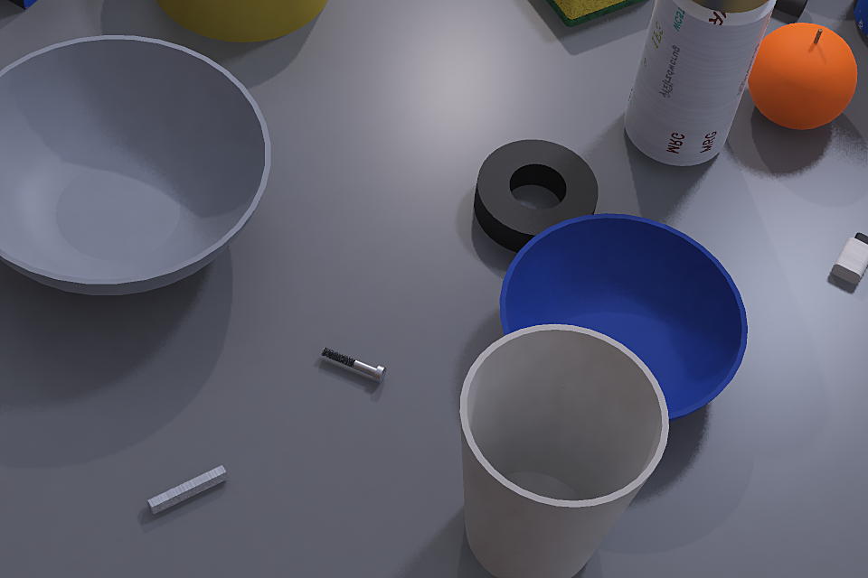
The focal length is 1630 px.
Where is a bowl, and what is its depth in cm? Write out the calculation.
Position in the image: (635, 300)
Edge pixels: (523, 247), (741, 361)
Size in pixels = √((741 − 523)² + (361 − 247)²) = 246 px
True size ≈ 12.7 cm
Distance from the camera = focal length × true size ÷ size in pixels = 1630 × 12.7 ÷ 246 = 84.2 cm
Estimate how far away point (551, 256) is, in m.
0.871
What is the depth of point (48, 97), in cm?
89.4
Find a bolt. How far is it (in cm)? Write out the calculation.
Position in the image: (356, 364)
Edge pixels: (323, 351), (383, 375)
Size in pixels = √((383 − 323)² + (375 − 351)²) = 65 px
True size ≈ 3.5 cm
Distance from the camera = focal length × true size ÷ size in pixels = 1630 × 3.5 ÷ 65 = 87.8 cm
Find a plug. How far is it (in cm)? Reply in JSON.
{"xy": [852, 259], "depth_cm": 90.2}
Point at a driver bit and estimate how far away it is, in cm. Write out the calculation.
Position in the image: (187, 489)
Edge pixels: (148, 508), (226, 471)
Size in pixels = √((226 − 148)² + (508 − 471)²) = 86 px
True size ≈ 4.1 cm
Distance from the camera = focal length × true size ÷ size in pixels = 1630 × 4.1 ÷ 86 = 77.7 cm
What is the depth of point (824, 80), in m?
0.922
